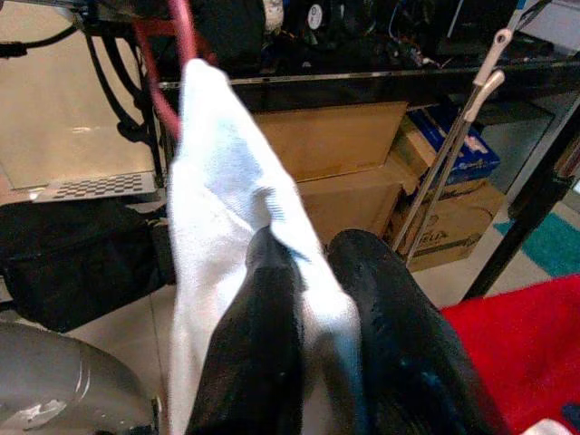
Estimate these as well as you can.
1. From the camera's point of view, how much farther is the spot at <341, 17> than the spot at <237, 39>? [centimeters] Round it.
15 centimetres
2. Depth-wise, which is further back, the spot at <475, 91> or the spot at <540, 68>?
the spot at <540, 68>
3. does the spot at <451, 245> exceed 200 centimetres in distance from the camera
no
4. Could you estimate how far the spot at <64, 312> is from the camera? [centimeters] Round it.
99 centimetres
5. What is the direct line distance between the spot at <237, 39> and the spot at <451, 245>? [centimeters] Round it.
88 centimetres
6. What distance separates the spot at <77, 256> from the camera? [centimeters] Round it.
101 centimetres
